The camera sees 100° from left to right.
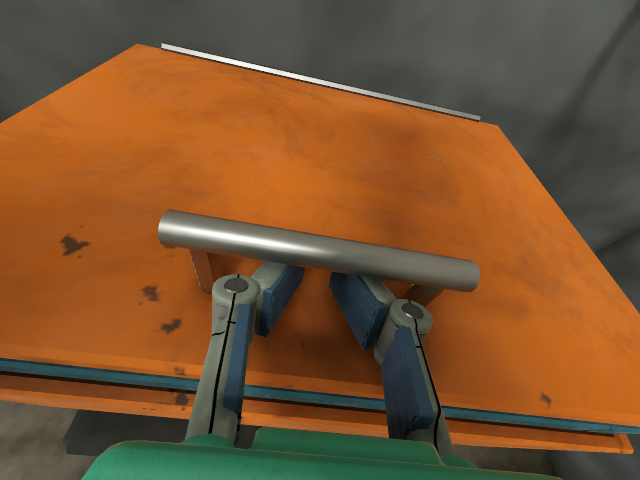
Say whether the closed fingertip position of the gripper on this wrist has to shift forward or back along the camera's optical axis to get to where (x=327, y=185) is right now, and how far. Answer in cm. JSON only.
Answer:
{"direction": "forward", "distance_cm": 7.4}

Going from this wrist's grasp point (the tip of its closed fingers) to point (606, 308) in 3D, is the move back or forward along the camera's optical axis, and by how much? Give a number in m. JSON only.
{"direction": "forward", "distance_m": 0.048}

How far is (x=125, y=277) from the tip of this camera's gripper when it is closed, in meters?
0.09

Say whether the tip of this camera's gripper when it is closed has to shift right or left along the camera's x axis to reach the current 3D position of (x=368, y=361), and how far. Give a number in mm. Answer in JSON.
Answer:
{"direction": "right", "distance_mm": 23}

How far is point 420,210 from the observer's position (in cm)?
20.2

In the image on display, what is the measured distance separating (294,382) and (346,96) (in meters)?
0.30

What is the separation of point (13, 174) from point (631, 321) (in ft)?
1.26

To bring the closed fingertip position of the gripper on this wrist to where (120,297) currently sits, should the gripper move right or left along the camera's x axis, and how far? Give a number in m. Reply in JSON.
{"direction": "left", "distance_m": 0.090}

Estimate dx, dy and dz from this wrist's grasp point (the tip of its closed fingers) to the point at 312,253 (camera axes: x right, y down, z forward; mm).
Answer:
(-3, -11, -25)

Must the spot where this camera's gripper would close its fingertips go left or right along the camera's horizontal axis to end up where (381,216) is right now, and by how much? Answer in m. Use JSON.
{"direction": "right", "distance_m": 0.044}

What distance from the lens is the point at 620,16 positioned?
1.407 feet

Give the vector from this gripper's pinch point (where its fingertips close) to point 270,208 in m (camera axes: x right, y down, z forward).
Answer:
(-0.032, -0.037, 0.048)

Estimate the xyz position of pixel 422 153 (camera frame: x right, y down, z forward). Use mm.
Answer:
(99, -83, 258)

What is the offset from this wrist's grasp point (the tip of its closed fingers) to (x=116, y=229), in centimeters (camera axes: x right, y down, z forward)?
(-10.8, -2.2, 1.7)

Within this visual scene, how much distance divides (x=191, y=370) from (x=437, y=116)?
0.35m

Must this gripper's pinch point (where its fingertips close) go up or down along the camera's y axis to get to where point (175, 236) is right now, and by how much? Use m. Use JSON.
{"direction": "up", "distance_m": 0.018}

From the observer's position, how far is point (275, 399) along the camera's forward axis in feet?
0.52

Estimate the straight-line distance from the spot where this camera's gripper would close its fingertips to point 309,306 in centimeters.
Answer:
2.1

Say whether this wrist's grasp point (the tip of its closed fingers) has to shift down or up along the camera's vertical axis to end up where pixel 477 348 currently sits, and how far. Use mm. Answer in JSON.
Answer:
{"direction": "down", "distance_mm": 39}

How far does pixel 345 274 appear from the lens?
0.12 meters
